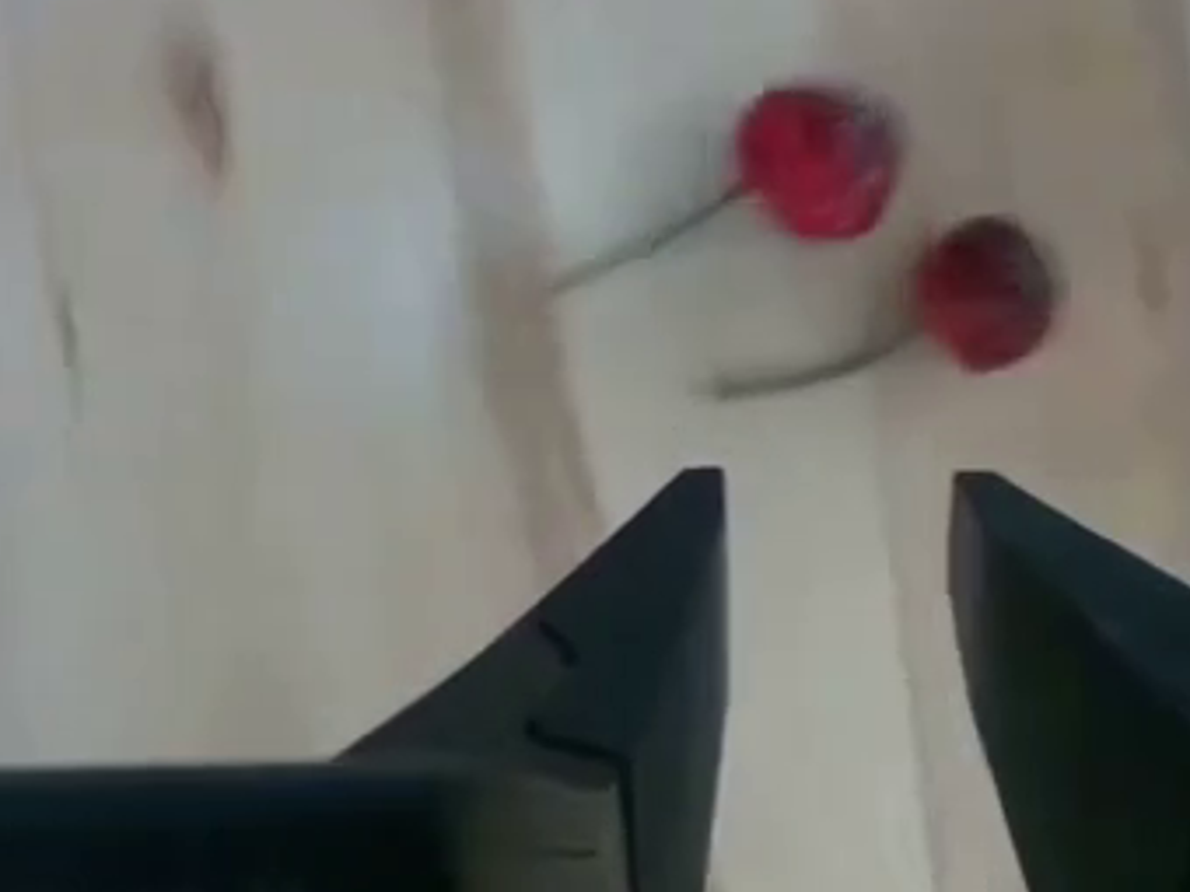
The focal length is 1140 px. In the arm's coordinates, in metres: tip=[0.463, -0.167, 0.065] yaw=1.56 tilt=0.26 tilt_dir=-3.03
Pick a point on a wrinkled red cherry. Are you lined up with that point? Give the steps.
Wrinkled red cherry: at (813, 141)
Where the gripper would land: (842, 398)
Error right in the image: about -0.005 m
Error up in the image: about 0.038 m
Image right, in the arm's axes = (cos(yaw), sin(yaw)) = (cos(1.56), sin(1.56)) = (0.011, 1.000)
Image up, in the arm's axes = (-sin(yaw), cos(yaw)) = (-1.000, 0.011)
Move = error right * image right + error up * image up = -0.005 * (0.011, 1.000) + 0.038 * (-1.000, 0.011) = (-0.038, -0.005) m
Target = tip + move = (0.463, -0.167) + (-0.038, -0.005) = (0.425, -0.172) m
Length of the move = sqrt((-0.038)^2 + (-0.005)^2) = 0.038 m
Lined up (within 0.02 m)? 0.038 >= 0.02, so no
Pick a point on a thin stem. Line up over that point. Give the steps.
Thin stem: at (705, 211)
Where the gripper would land: (842, 398)
Error right in the image: about -0.021 m
Error up in the image: about 0.028 m
Image right, in the arm's axes = (cos(yaw), sin(yaw)) = (cos(1.56), sin(1.56)) = (0.011, 1.000)
Image up, in the arm's axes = (-sin(yaw), cos(yaw)) = (-1.000, 0.011)
Move = error right * image right + error up * image up = -0.021 * (0.011, 1.000) + 0.028 * (-1.000, 0.011) = (-0.028, -0.021) m
Target = tip + move = (0.463, -0.167) + (-0.028, -0.021) = (0.435, -0.188) m
Length of the move = sqrt((-0.028)^2 + (-0.021)^2) = 0.035 m
Already lined up (within 0.02 m)? 0.035 >= 0.02, so no
